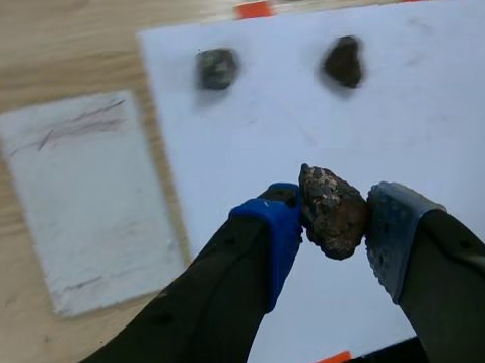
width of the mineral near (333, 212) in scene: 2.2 centimetres.
